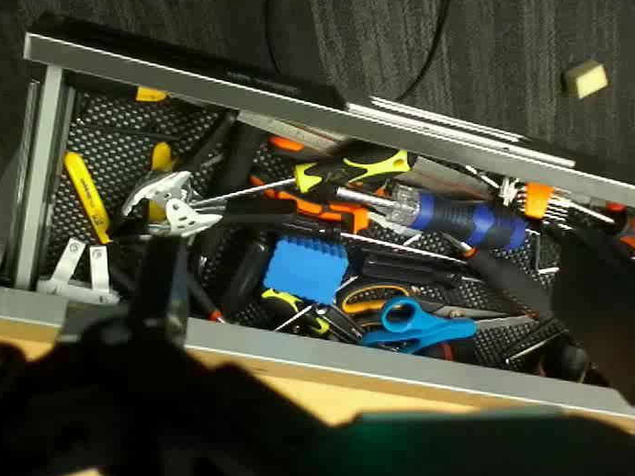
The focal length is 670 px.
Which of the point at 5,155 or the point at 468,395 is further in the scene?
the point at 5,155

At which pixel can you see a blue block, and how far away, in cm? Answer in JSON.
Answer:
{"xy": [307, 268], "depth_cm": 57.1}

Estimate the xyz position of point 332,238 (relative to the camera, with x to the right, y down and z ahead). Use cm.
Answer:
(1.2, 0.0, 58.0)

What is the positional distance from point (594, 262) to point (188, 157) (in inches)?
15.25

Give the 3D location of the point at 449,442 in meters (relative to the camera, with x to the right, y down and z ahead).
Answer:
(0.017, 0.027, 0.090)

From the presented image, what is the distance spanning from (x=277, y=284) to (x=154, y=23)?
819 mm

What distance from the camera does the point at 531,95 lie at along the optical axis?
1423 millimetres

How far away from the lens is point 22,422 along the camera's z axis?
0.10m

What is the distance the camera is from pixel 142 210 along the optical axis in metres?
0.54

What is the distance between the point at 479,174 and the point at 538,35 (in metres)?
0.91

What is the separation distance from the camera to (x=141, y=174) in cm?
53.7

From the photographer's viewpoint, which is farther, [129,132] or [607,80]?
[607,80]

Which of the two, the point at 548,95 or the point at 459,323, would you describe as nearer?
the point at 459,323

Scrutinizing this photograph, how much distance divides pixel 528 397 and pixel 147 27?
3.139 ft

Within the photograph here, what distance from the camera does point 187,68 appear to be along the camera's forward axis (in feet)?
1.50

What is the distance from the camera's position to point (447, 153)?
514mm

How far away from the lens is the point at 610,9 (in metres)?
1.37

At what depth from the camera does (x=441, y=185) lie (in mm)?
573
